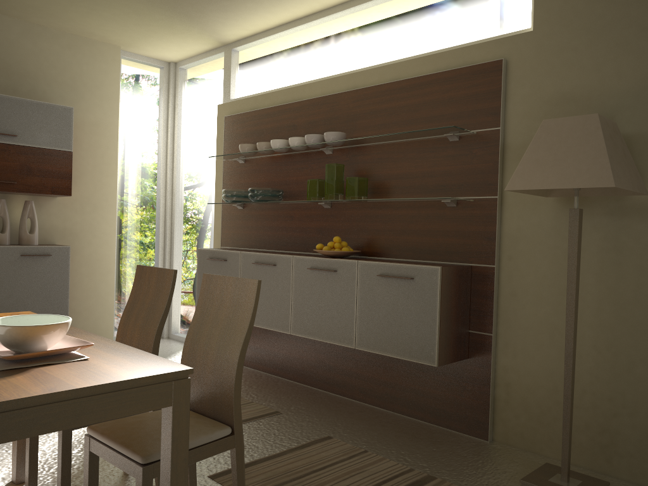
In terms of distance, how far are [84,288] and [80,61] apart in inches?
85.1

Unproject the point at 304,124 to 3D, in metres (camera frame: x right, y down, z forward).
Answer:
(-0.15, -0.94, 4.45)

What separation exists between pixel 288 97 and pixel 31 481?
3.29 meters

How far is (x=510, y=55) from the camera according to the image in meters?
3.29

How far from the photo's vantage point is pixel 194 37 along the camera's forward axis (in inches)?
207

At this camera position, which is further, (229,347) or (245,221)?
(245,221)

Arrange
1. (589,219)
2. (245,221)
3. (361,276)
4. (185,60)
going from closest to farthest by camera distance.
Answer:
(589,219) → (361,276) → (245,221) → (185,60)

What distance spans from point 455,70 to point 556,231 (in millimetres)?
1181

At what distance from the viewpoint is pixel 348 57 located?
14.2ft

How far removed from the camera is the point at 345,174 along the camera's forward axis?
163 inches

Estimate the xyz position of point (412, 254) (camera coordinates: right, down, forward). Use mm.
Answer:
(588, 73, 3709)

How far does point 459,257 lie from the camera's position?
3.47 m

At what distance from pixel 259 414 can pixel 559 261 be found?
2.09m

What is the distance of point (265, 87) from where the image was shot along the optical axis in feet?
16.6

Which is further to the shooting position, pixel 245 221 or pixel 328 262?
pixel 245 221

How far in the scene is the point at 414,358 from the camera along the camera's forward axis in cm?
328

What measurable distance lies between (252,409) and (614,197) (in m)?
2.55

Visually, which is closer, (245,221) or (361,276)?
(361,276)

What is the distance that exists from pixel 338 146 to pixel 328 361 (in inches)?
63.0

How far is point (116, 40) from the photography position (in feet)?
17.8

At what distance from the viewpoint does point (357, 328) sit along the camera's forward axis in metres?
3.59

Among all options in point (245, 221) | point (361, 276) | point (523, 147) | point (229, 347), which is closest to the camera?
point (229, 347)

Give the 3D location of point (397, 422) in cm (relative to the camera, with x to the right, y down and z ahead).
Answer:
(48, 116, 362)
